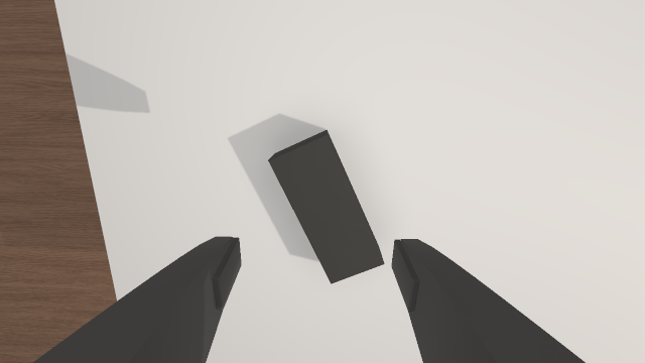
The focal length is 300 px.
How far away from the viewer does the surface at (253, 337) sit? Its depth is about 30.3 centimeters.
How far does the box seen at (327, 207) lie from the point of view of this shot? About 22.9 centimeters.
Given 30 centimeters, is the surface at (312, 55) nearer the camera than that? yes
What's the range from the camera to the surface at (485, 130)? I'd estimate 23.9 centimeters.
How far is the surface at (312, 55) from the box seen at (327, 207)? Roughly 11.7 centimeters.
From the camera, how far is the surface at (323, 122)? Depth: 24.2 centimeters.
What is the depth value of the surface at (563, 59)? Maybe 22.3 centimeters.
